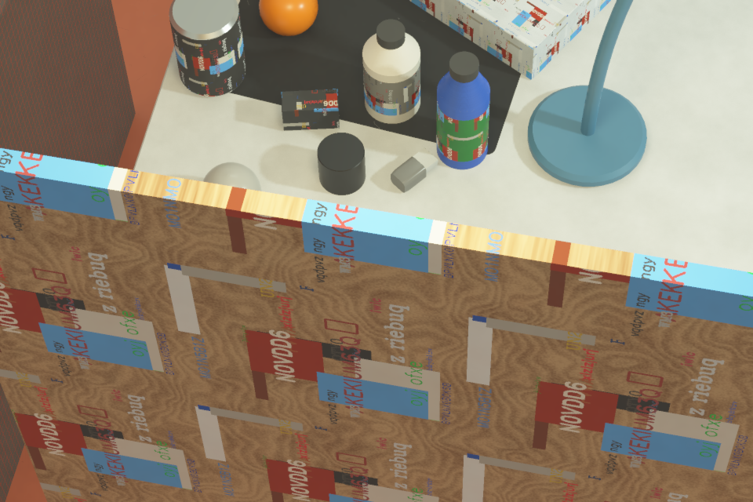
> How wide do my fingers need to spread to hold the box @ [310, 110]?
0.04m
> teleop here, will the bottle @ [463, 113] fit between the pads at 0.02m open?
nope
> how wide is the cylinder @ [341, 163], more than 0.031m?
yep
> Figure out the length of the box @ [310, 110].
0.06m
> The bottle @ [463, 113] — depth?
2.02m
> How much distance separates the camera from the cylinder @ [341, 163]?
2.06m
